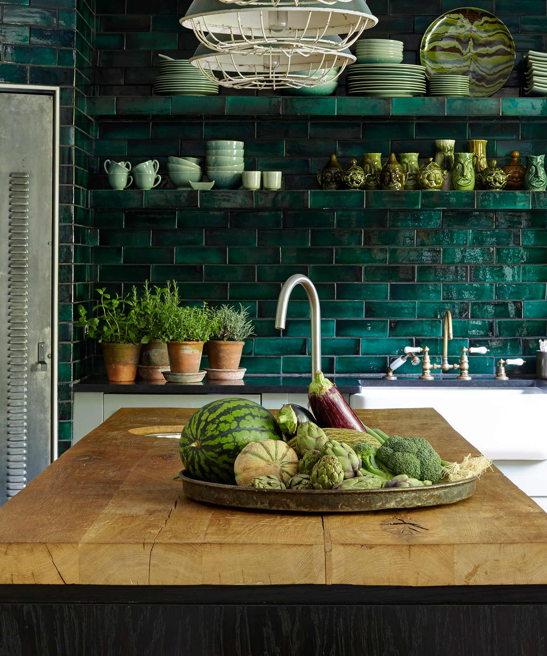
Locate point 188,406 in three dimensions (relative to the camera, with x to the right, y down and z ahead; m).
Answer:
(-0.37, 0.34, 4.42)

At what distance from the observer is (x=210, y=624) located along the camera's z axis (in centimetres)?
160

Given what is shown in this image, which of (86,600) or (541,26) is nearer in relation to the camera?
(86,600)

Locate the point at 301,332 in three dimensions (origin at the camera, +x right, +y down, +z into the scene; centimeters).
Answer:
(14, 2, 508)

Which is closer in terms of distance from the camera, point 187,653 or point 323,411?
point 187,653

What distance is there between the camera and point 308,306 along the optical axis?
5.21 meters

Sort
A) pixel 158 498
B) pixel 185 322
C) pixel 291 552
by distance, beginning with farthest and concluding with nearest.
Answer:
pixel 185 322 > pixel 158 498 > pixel 291 552

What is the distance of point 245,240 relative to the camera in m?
5.04

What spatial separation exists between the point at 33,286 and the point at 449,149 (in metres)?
2.09

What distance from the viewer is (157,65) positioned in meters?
5.03

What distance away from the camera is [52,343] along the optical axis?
4378mm

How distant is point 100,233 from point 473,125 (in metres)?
1.93

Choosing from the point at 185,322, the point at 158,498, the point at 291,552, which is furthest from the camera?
the point at 185,322

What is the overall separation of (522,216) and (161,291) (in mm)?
1833

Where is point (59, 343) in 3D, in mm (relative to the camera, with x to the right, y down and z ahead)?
(-935, 66, 4409)

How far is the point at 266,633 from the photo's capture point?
1593mm

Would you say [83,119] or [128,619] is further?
[83,119]

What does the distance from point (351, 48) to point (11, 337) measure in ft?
6.88

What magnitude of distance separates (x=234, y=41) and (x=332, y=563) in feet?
4.42

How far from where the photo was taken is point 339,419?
7.11 ft

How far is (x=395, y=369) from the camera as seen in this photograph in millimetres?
4999

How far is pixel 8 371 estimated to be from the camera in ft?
14.2

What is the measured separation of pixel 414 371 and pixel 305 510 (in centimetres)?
338
